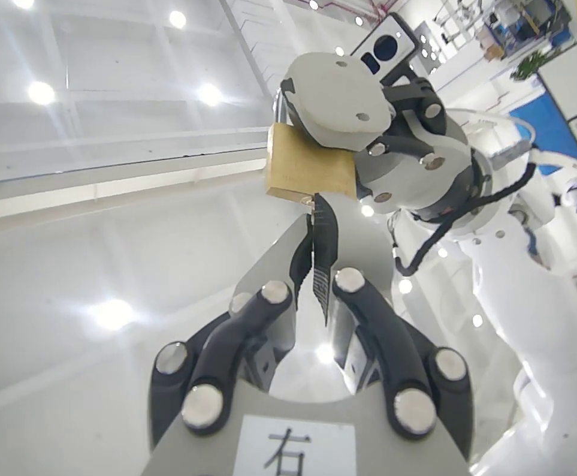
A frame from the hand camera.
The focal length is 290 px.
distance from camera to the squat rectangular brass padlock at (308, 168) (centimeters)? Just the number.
12.8
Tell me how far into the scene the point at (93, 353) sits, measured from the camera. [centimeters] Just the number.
268.3
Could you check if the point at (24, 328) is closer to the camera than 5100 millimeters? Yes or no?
yes
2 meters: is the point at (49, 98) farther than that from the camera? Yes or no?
yes
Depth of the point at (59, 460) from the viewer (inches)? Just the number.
90.4
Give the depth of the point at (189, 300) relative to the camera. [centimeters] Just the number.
337.8
